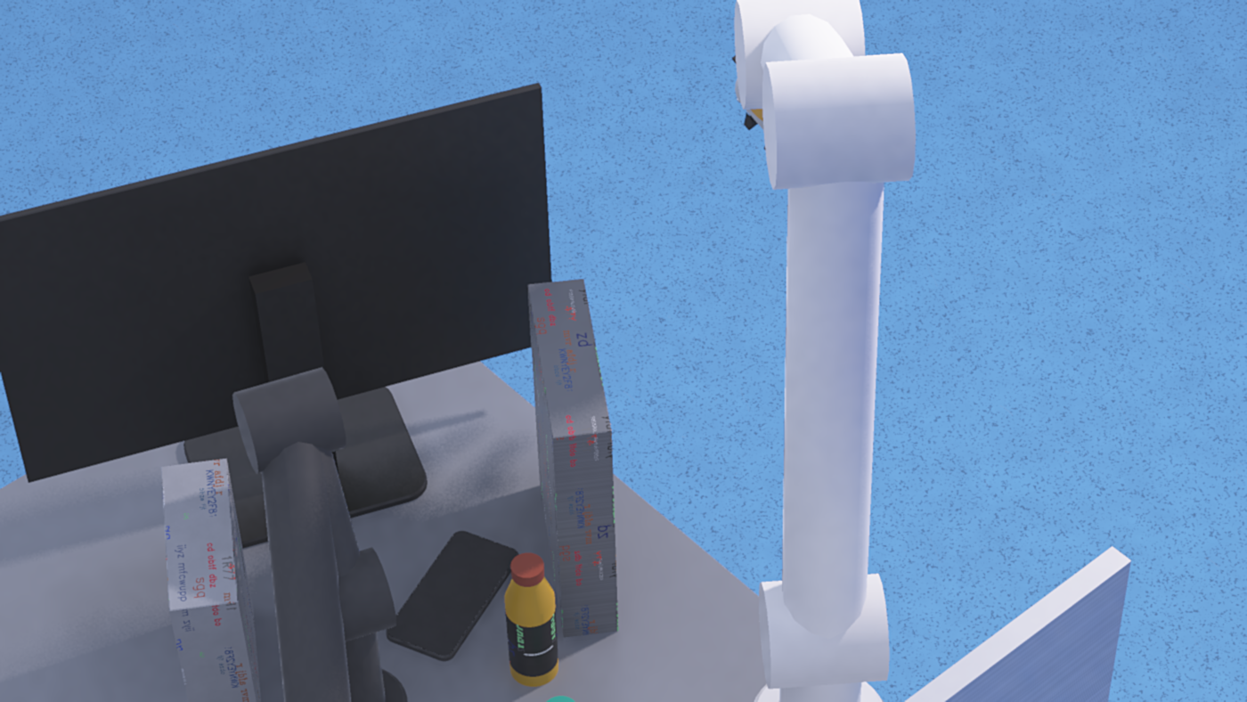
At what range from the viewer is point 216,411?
275.0 cm

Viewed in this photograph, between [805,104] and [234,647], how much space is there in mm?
770

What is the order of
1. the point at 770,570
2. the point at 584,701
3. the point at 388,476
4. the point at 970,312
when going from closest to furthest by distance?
the point at 584,701, the point at 388,476, the point at 770,570, the point at 970,312

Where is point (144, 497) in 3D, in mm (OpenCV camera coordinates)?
(-480, 147, 2827)

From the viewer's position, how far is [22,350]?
2.610 m

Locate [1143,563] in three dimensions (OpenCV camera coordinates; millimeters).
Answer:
(706, 289, 3836)

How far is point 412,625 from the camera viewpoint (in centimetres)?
269.3

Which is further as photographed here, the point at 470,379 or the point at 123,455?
the point at 470,379

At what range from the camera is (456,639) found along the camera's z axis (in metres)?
2.680

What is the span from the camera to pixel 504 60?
4623mm

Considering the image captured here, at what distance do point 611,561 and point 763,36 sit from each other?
524 mm

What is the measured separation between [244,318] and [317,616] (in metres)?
0.374

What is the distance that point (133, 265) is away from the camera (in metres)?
2.587

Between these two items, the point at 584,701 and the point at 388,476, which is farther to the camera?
the point at 388,476

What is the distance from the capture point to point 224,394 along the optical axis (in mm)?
2738

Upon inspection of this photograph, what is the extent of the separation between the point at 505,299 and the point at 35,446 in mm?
476

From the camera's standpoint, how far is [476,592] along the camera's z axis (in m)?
2.720
